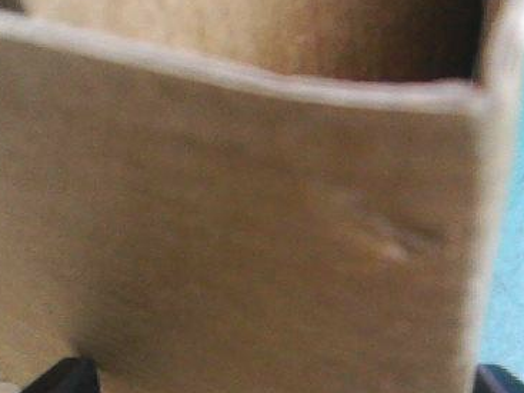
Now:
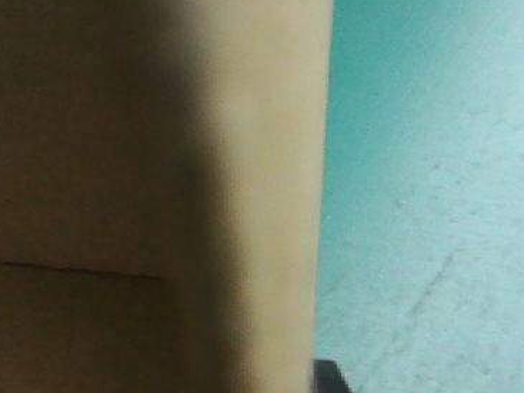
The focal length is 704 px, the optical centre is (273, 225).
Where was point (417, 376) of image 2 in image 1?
[520, 228]
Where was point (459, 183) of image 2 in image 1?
out of view
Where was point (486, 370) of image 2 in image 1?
out of view
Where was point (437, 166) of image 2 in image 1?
out of view
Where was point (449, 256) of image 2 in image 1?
out of view
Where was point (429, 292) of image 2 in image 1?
out of view
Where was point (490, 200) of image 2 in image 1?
out of view
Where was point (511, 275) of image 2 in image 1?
out of view
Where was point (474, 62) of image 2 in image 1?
out of view
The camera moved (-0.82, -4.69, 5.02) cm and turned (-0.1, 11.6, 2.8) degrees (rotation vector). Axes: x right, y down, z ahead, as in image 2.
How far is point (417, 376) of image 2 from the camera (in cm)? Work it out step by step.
Same point in image 1: (520, 228)
Lens distortion: small
With the camera's turn undone = (520, 228) rotated by (0.1, -11.6, -2.8) degrees = (368, 219)
Shift in y = 219 − 376 = -157 px
Pixels from centre = 219 − 225 = -6 px
Depth = (focal length × move down − pixels from centre × move ahead) / shift = (704 × (-4.69) − (-6) × 5.02) / (-157) = (-3301.76 − (-30.12)) / (-157) = -3271.64 / (-157) = 20.8 cm
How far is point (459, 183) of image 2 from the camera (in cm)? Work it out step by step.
Same point in image 1: out of view, so can't triangulate
Estimated depth ≈ 24.7 cm
